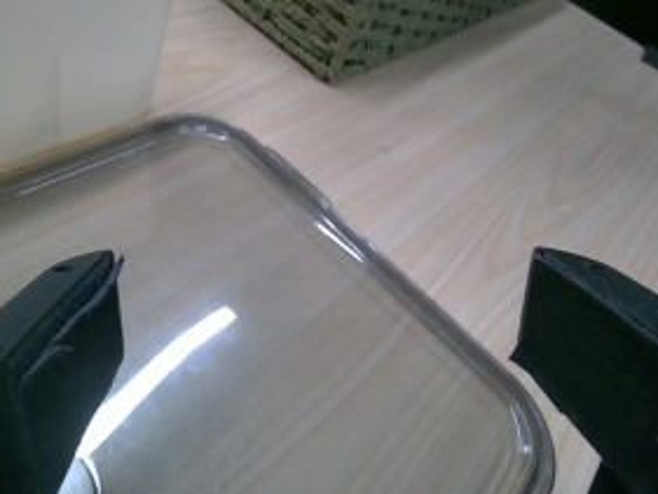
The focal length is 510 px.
**Question:** Judging from the image, how far is the spot at (120,120) from the spot at (439,420), in cm? Digits only.
**Answer:** 17.1

**Question:** Let me know the depth of the spot at (530,216). [cm] Digits only.
**Answer:** 27.9

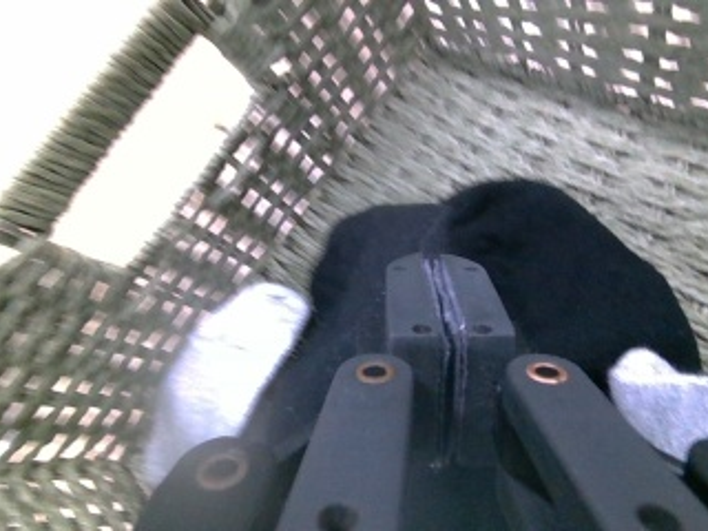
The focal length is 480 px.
**Question:** Judging from the image, how far is the spot at (47,472) from the spot at (569,80), in cm? Digits only.
**Answer:** 25.9

**Question:** Let me know the depth of the spot at (240,47). [cm] Digits only.
**Answer:** 16.3

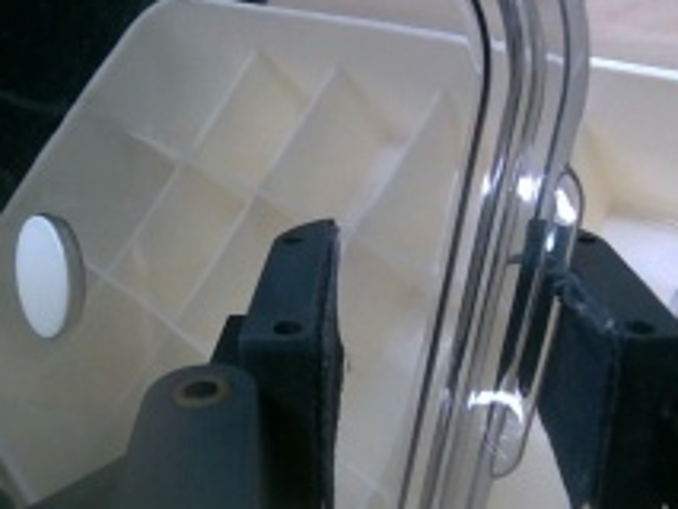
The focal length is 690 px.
**Question:** Judging from the image, how far is the spot at (208,440) from the spot at (545,46), in cm? Digits only.
**Answer:** 6.2

**Question:** Let me know the depth of the spot at (641,462). [cm] Digits only.
**Answer:** 7.5

